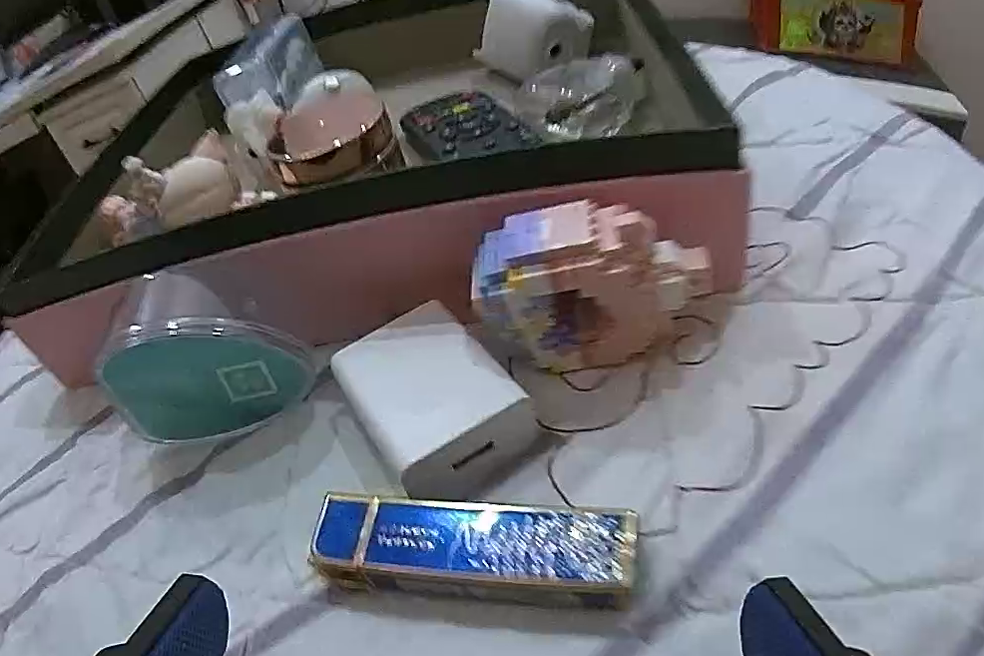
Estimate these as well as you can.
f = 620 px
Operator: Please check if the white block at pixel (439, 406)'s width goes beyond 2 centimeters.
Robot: Yes
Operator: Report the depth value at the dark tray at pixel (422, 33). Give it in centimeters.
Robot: About 31.7 centimeters
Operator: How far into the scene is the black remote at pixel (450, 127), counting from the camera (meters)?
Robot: About 0.247 meters
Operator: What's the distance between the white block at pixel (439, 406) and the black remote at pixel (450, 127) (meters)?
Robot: About 0.151 meters
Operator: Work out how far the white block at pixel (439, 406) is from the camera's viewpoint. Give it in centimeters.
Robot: About 15.7 centimeters
